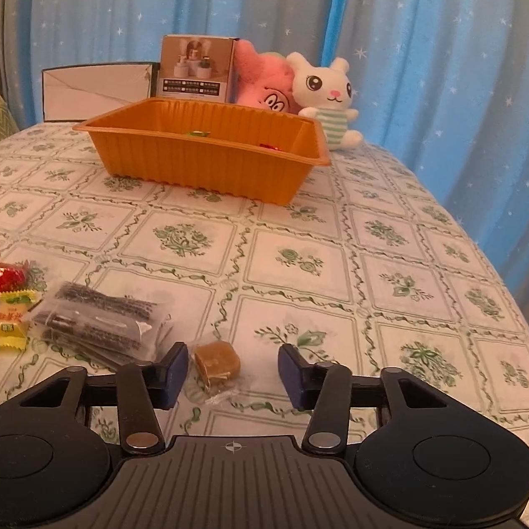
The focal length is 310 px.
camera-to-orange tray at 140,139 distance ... 286 millimeters
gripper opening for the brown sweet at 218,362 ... 22 millimeters
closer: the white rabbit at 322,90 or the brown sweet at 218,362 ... The brown sweet
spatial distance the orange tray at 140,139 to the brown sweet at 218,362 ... 240 millimeters
